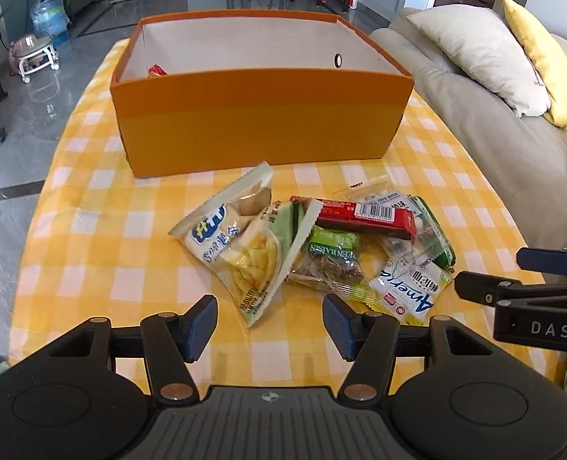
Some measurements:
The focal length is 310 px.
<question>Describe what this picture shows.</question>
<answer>A black gripper is in front of a pile of small packets on a covered table, with a large open box behind them and a sofa with cushions to the right.</answer>
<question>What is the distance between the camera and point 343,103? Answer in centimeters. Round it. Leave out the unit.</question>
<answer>29</answer>
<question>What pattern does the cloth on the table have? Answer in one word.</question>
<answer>Checked</answer>
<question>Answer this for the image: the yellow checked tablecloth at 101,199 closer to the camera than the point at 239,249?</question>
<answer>nope</answer>
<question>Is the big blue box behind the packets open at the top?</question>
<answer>The box is open at the top, but it is orange, not blue.</answer>
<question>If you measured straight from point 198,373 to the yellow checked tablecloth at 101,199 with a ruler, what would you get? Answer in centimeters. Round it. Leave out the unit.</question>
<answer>20</answer>
